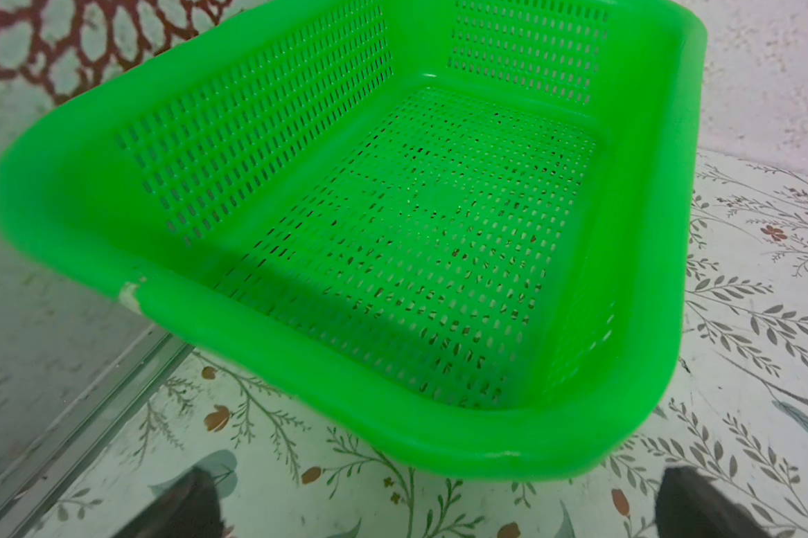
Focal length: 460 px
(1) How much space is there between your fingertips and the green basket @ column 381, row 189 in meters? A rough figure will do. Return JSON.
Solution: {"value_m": 0.24}
